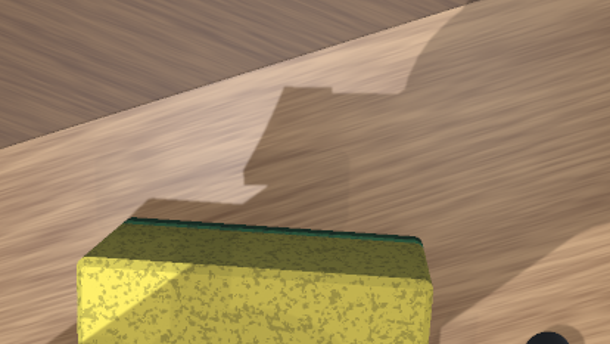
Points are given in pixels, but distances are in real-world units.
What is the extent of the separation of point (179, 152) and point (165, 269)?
0.046 metres

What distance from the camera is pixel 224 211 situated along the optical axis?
226 mm

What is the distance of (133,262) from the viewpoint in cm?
19.1

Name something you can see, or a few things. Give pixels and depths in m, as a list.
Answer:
- sponge (251, 329): 0.191 m

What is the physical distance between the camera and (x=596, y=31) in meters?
0.205

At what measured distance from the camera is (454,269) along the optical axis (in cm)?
22.4

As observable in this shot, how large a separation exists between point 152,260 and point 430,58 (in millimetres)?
98

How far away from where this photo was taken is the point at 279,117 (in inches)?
8.60

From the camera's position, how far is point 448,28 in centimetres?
20.8

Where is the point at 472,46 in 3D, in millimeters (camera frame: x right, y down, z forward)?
(49, -37, 209)

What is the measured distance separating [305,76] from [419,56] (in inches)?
1.35

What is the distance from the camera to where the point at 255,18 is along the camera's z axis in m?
0.215

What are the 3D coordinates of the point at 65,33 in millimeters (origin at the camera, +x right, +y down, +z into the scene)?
(-72, -42, 221)

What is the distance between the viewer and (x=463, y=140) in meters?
0.215
